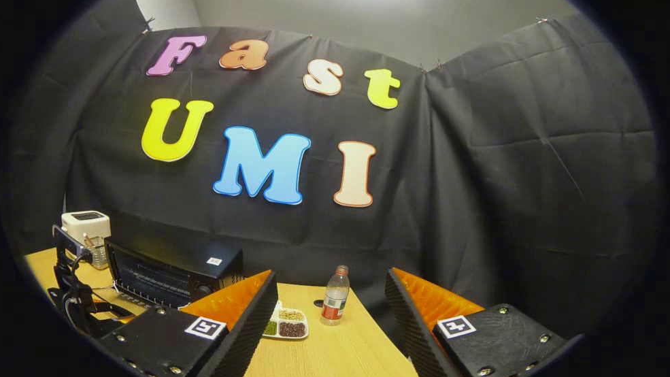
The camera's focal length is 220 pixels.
Relative to the camera, the spot at [313, 24] sits at a depth of 1048 millimeters.
The spot at [408, 55] appears at a camera distance of 1209 millimeters.
The distance from the camera to the spot at [175, 167] is 730 millimeters.
Comparing the spot at [407, 208] with the spot at [193, 115], the nearer to the camera is the spot at [193, 115].
Looking through the camera, the spot at [315, 24] is about 1053 millimeters away.
From the lens, the spot at [207, 76] is about 773 millimeters away.
